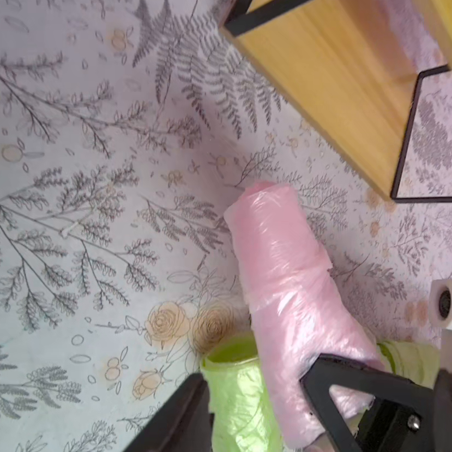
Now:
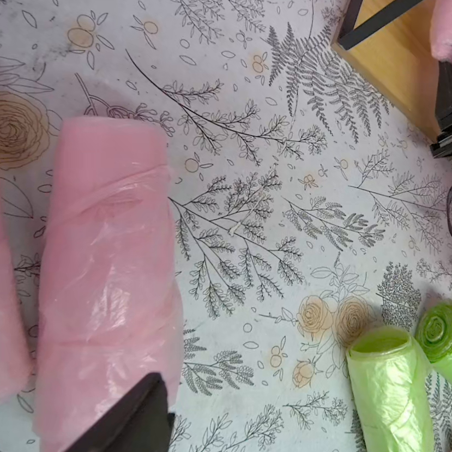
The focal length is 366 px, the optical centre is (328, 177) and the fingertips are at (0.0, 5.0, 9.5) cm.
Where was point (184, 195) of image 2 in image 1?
out of view
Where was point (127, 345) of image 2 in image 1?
out of view
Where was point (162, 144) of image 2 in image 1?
out of view
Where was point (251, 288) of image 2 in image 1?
[87, 296]
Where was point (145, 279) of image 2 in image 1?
out of view
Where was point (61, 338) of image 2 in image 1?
out of view
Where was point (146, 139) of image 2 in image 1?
out of view
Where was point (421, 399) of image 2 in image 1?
[270, 409]
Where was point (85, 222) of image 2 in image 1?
out of view
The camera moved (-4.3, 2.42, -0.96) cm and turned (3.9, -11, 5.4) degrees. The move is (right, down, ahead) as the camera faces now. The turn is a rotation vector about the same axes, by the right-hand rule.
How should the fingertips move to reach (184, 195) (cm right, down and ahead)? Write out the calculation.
In image 1: out of view, so can't triangulate
Estimated depth ≈ 23.7 cm
Right of the camera ≈ -9.3 cm
Down from the camera ≈ 1.0 cm
From the fingertips = (right, down, depth) − fingertips = (-9.3, 1.0, 23.7) − (0.0, 5.0, 9.5) = (-9.3, -4.0, 14.2) cm
Between the fingers? no
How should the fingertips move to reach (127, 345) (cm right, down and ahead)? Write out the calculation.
In image 1: out of view, so can't triangulate
Estimated depth ≈ 16.7 cm
Right of the camera ≈ -9.2 cm
Down from the camera ≈ 7.2 cm
From the fingertips = (right, down, depth) − fingertips = (-9.2, 7.2, 16.7) − (0.0, 5.0, 9.5) = (-9.2, 2.2, 7.2) cm
Between the fingers? no
